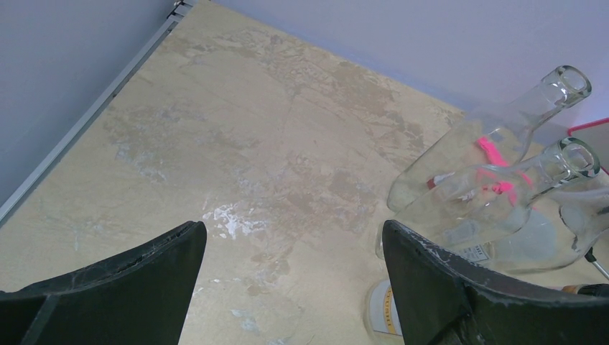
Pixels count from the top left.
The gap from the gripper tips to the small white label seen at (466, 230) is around 212 mm.
